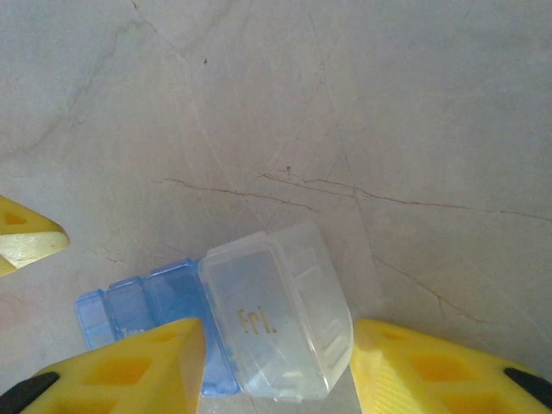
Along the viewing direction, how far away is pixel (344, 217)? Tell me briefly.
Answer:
Estimated at 3.5 inches.
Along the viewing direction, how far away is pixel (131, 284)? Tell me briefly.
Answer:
It's 4.2 inches away.
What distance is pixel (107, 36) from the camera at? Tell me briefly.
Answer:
About 5.3 inches.
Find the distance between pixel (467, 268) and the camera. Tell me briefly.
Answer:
It's 2.9 inches away.
